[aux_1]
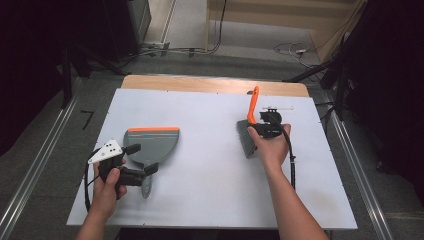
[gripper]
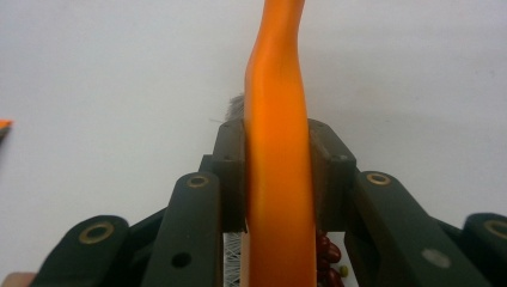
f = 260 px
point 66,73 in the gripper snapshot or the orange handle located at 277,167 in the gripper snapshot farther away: point 66,73 in the gripper snapshot
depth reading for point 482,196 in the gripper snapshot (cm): 12
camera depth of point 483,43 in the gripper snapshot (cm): 15
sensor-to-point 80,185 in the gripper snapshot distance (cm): 18
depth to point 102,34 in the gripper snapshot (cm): 24
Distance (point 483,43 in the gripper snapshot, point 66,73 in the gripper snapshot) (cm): 31
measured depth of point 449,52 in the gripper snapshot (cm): 15
